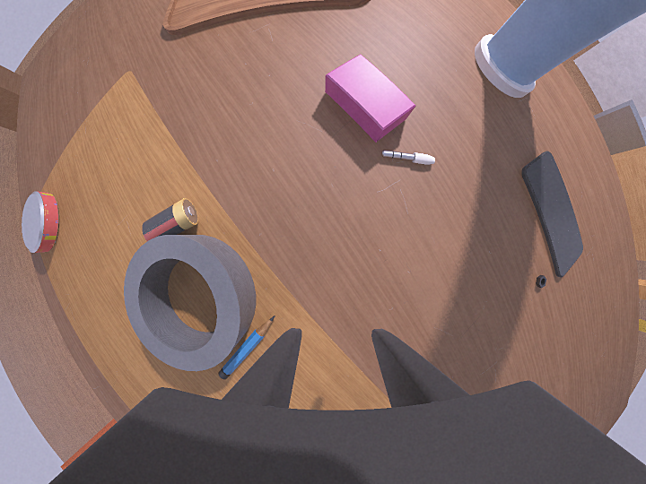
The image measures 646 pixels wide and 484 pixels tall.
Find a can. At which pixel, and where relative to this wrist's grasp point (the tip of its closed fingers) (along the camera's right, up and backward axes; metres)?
(42,222), offset (-0.366, 0.077, -0.044)

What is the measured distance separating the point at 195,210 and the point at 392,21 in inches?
12.01

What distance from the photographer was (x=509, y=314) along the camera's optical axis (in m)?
0.22

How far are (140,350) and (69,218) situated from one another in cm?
19.8

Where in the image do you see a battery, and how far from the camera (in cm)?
[170,220], 19.0 cm

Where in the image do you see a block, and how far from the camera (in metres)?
[368,97], 0.184 metres

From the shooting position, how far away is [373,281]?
219 millimetres

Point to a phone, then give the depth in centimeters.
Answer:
[554, 211], 21.0 centimeters

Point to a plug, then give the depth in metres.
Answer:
(409,157), 0.209 metres

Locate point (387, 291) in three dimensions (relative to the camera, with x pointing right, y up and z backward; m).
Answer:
(0.057, -0.044, -0.219)

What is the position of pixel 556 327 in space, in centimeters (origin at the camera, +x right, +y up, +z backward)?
(30.9, -11.3, -22.2)

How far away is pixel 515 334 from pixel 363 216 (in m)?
0.23

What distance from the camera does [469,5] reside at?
0.693 feet

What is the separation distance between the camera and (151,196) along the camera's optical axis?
21.5cm

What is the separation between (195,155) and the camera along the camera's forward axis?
21.5 centimetres

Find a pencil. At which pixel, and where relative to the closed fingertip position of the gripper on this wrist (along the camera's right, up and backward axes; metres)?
[244,350], offset (-0.079, -0.046, -0.071)

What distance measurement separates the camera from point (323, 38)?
21.2 centimetres

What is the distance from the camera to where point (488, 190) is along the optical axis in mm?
218

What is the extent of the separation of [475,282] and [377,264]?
10.5 cm

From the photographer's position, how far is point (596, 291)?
0.22 metres
